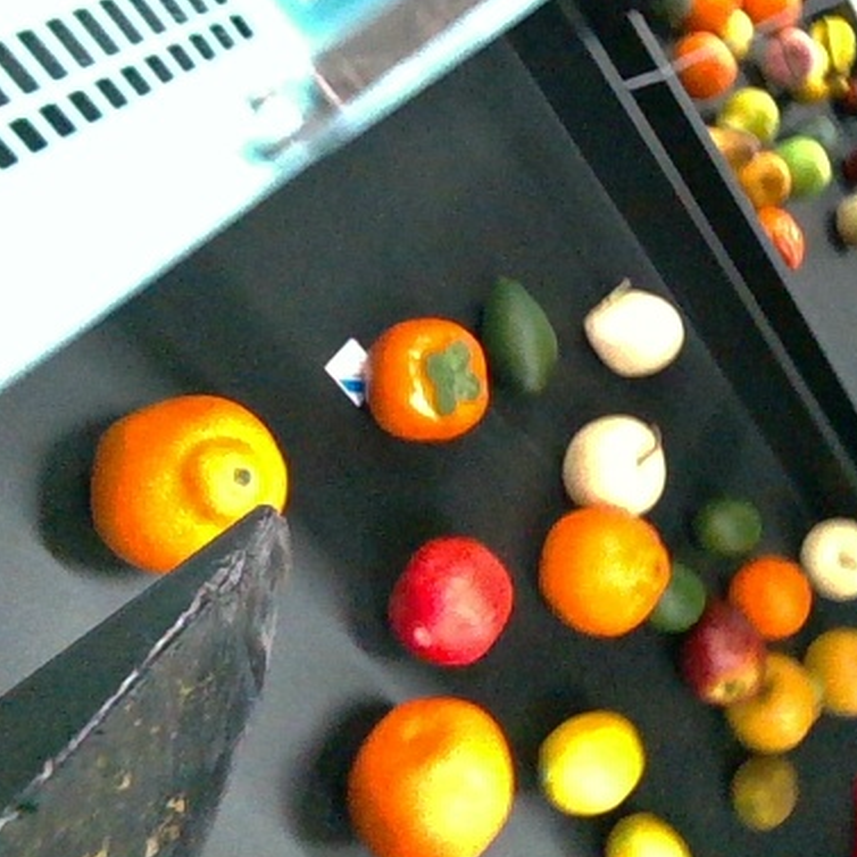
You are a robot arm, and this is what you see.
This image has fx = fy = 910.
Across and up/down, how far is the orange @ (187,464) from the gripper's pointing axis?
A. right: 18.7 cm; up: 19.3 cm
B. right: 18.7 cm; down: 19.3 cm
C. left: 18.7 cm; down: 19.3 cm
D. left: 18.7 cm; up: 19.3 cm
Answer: C.
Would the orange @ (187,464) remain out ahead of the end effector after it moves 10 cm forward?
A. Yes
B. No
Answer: A.
